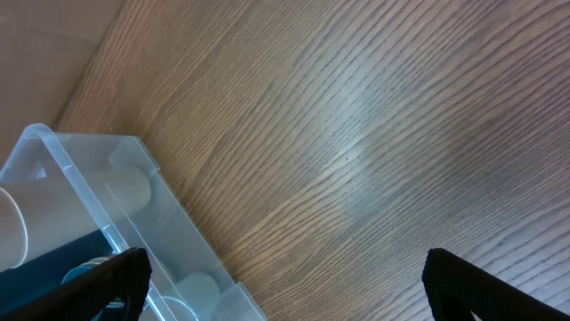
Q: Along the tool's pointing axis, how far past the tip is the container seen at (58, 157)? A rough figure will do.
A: Roughly 8 inches ahead of the tips.
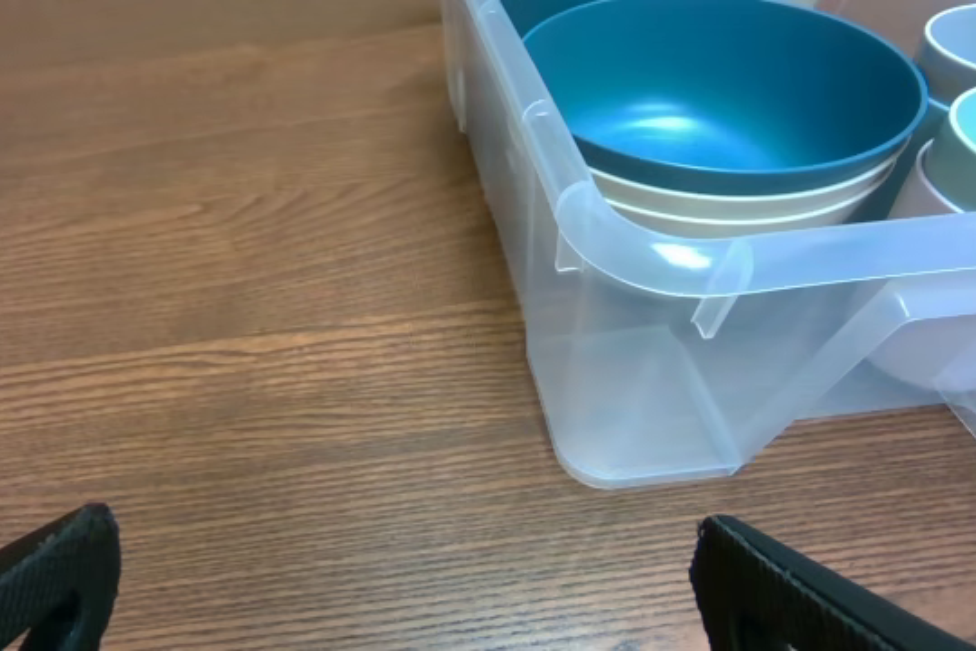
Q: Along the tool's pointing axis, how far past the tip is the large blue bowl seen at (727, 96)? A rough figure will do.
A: Roughly 11 inches ahead of the tips.
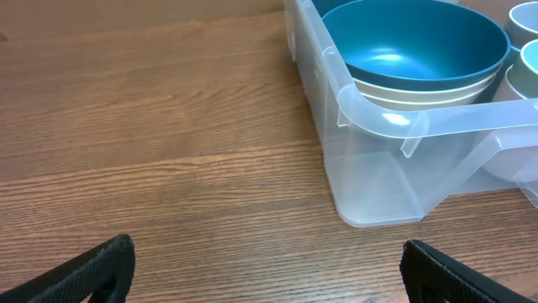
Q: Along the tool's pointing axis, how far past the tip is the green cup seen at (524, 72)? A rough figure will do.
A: Roughly 5 inches ahead of the tips.
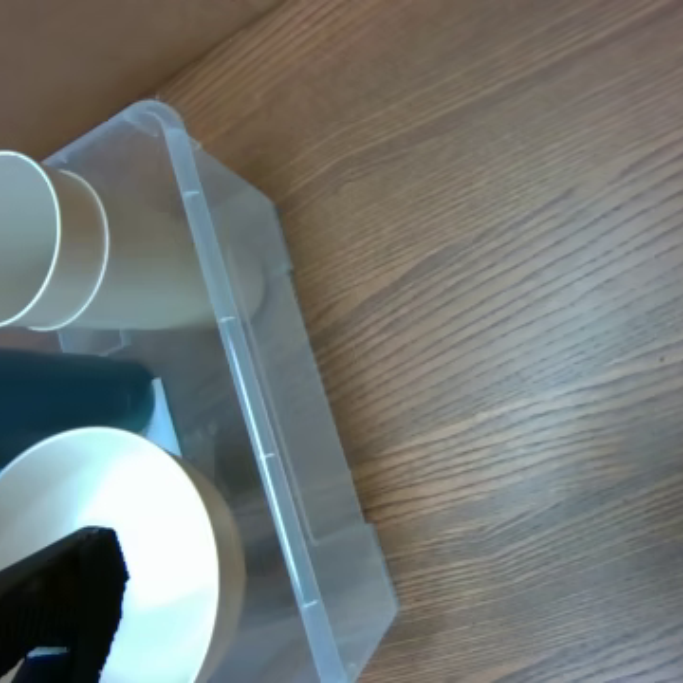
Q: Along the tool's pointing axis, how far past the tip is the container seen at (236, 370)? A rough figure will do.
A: Roughly 9 inches ahead of the tips.
